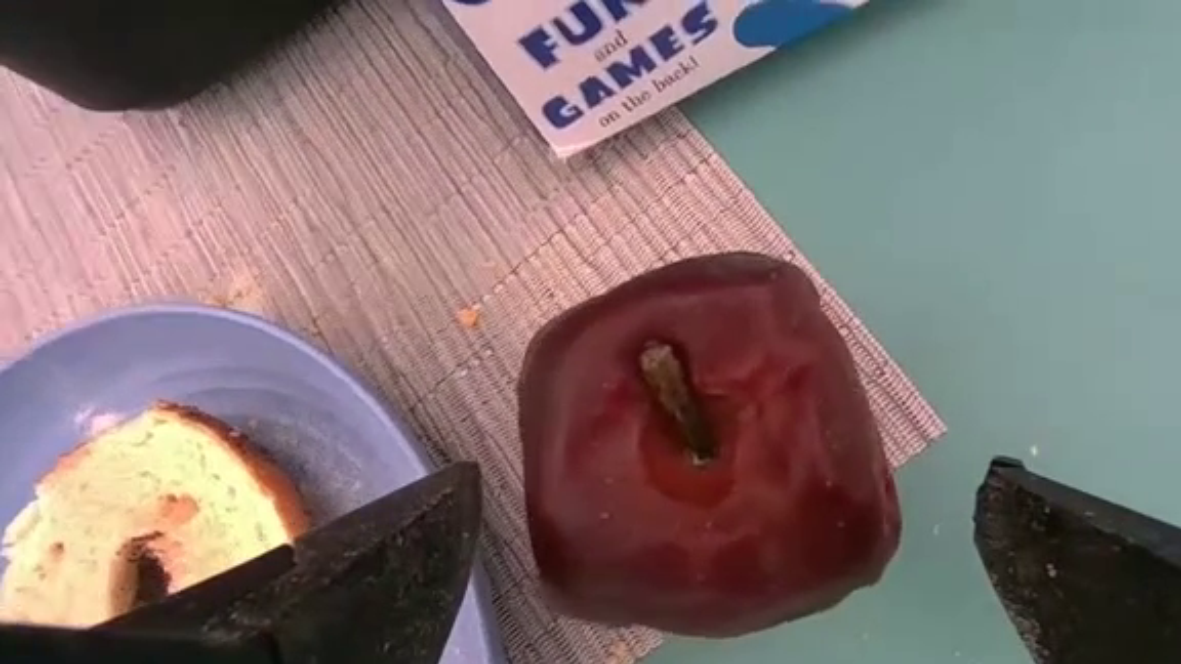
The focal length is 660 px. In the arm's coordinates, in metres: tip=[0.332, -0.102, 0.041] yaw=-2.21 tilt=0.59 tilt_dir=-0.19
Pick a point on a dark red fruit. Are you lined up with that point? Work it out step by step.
Dark red fruit: at (706, 443)
Going straight down, the gripper lands at: (721, 485)
Gap right in the image ≈ 0.002 m
Gap up in the image ≈ 0.005 m
Image right, in the arm's axes = (cos(yaw), sin(yaw)) = (cos(-2.21), sin(-2.21)) = (-0.597, -0.803)
Image up, in the arm's axes = (-sin(yaw), cos(yaw)) = (0.803, -0.597)
Move = gap right × image right + gap up × image up = 0.002 × (-0.597, -0.803) + 0.005 × (0.803, -0.597) = (0.003, -0.005) m
Goal = tip + move = (0.332, -0.102) + (0.003, -0.005) = (0.335, -0.107) m
Distance to move = √(0.003² + (-0.005)²) = 0.006 m
Lined up (within 0.02 m)? 0.006 < 0.02, so yes
